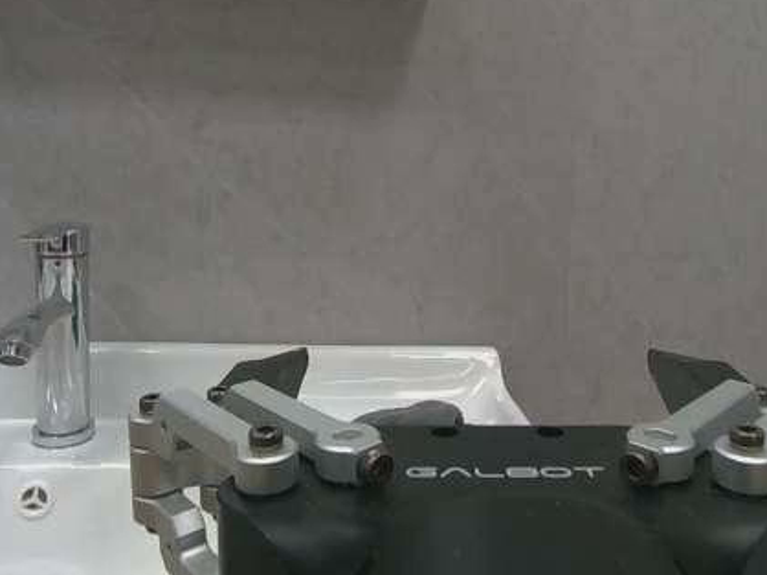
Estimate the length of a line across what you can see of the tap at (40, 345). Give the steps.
Actual span ≈ 19.0 cm
Endpoints: (38, 230), (42, 447)
Span in the image = √((42 − 38)² + (447 − 230)²) = 217 px
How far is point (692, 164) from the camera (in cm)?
79.0
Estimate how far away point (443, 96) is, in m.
0.739
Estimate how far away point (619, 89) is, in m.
0.772
